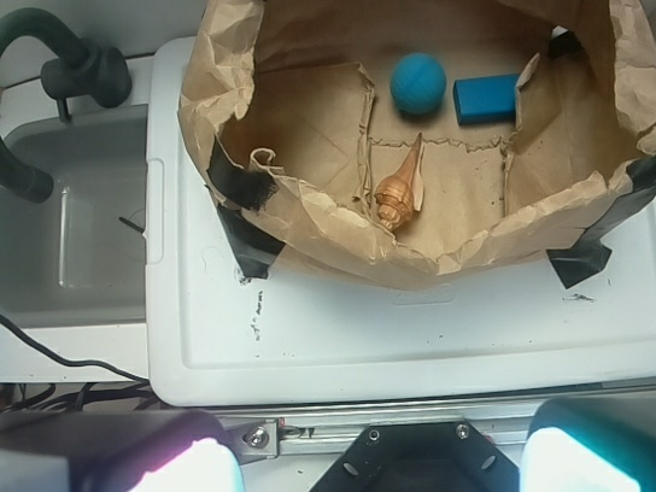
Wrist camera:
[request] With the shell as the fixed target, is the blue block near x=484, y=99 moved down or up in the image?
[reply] down
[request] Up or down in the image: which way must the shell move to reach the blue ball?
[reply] up
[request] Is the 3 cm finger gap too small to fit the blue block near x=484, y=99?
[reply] yes
